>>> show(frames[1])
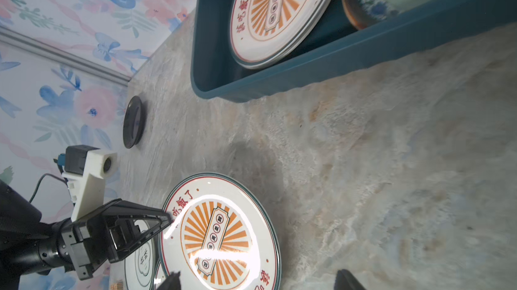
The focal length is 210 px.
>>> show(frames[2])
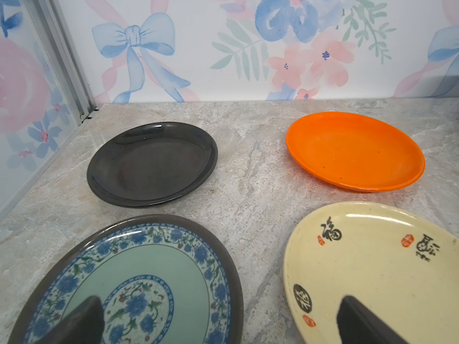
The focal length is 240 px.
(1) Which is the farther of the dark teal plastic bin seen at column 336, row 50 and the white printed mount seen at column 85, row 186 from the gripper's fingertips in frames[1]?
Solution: The white printed mount.
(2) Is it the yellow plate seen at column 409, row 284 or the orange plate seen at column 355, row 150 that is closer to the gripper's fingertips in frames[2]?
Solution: The yellow plate.
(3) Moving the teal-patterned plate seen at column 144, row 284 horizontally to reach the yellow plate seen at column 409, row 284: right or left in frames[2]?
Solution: Right.
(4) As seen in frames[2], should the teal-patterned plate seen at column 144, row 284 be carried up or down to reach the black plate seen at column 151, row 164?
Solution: Up.
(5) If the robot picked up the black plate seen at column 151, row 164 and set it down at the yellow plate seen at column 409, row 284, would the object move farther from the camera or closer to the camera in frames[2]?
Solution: Closer.
